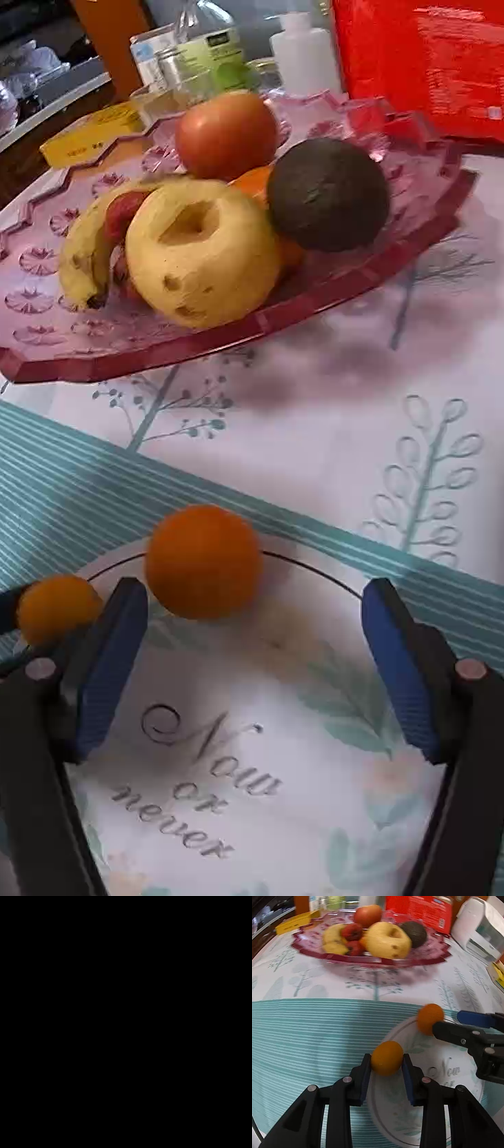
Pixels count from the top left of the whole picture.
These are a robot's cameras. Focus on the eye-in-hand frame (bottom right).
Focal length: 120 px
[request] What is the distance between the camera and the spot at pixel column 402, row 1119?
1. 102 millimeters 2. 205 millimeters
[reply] 1
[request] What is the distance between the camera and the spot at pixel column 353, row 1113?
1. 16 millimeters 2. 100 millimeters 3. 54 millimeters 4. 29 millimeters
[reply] 2
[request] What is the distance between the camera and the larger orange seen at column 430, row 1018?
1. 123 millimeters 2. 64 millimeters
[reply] 1
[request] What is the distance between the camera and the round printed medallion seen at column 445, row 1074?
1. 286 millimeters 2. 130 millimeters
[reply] 2
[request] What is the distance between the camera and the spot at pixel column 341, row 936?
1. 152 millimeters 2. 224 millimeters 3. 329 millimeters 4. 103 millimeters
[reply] 1
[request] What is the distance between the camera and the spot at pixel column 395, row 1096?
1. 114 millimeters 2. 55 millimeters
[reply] 1
